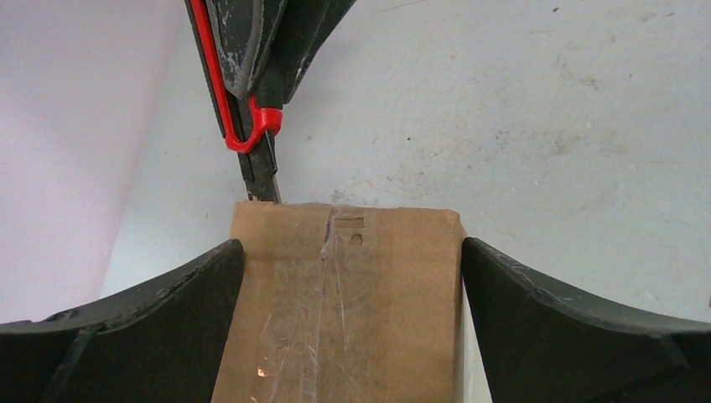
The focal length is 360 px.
I want to know how far point column 141, row 49 is from the camera. Measure in centimeters. Answer in a sentence. The depth of point column 141, row 49 is 55.8 cm.
How far into the scene is point column 37, row 280, counting from the camera? Measure in centimeters. Answer in a sentence. In this image, the depth of point column 37, row 280 is roughly 51.4 cm.
Distance, point column 37, row 280 to point column 141, row 49? Measure in centimeters. Answer in a sentence. In the real scene, point column 37, row 280 and point column 141, row 49 are separated by 37.3 cm, point to point.
What's the distance between point column 53, row 222 and point column 151, row 35? Measure in centimeters. Answer in a sentence. The actual distance between point column 53, row 222 and point column 151, row 35 is close to 31.8 cm.
